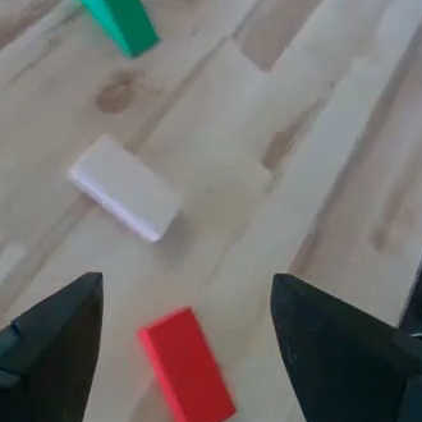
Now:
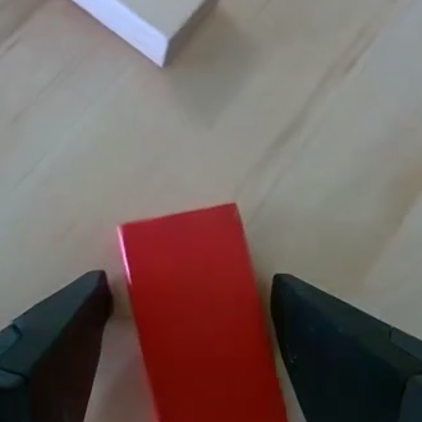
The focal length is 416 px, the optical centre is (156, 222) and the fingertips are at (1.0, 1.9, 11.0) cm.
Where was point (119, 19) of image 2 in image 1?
[133, 223]
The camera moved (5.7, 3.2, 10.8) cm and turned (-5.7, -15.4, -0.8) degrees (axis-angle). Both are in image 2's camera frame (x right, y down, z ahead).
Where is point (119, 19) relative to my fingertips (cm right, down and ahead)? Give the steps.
Same point in image 1: (133, 223)
Lens distortion: small
Without the rotation = (133, 223) rotated by (5.7, 15.4, 0.8) degrees = (247, 181)
Parallax in y = 181 - 19 = 162 px
Pixels from centre = 181 - 222 = -41 px
Depth = (focal length · move down - pixels from centre · move ahead) / parallax = (416 · 3.2 - (-41) · 10.8) / 162 = (1331.2 - (-442.8)) / 162 = 1774 / 162 = 11.0 cm
Right of the camera = (x - centre x) · depth / focal length = (119 - 156) · 11.0 / 416 = -1.0 cm
Down from the camera = (y - centre y) · depth / focal length = (19 - 222) · 11.0 / 416 = -5.4 cm
From the fingertips = (right, down, depth) - fingertips = (-1.0, -5.4, 11.0) - (1.0, 1.9, 11.0) = (-2.0, -7.3, 0.0) cm
If I closed now, would that point be between the fingertips? no
